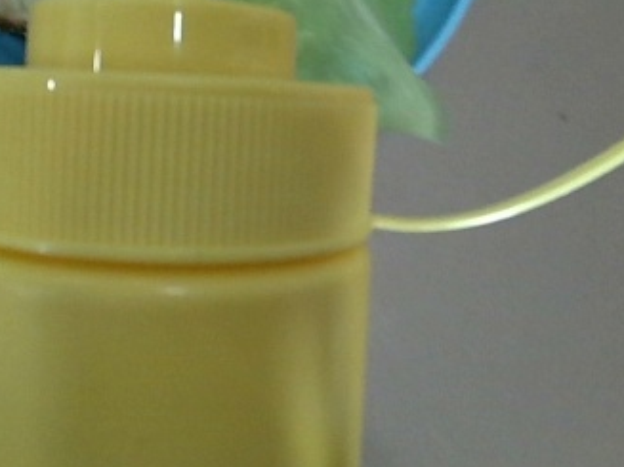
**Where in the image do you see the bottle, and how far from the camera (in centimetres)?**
(147, 344), 7.3 cm

